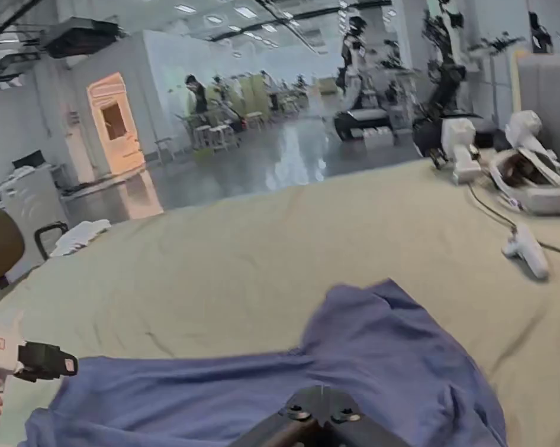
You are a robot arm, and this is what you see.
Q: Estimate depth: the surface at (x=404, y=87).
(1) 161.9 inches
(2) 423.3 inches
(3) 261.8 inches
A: (1) 161.9 inches
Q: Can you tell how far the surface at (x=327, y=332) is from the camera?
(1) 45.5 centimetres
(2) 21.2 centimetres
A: (1) 45.5 centimetres
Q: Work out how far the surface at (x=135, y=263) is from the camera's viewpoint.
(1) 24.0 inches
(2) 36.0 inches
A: (2) 36.0 inches
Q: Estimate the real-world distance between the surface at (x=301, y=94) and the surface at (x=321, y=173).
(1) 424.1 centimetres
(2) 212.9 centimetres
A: (1) 424.1 centimetres
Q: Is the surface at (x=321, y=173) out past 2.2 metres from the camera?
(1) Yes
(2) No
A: (1) Yes
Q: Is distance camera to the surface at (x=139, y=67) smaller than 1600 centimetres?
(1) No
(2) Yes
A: (2) Yes
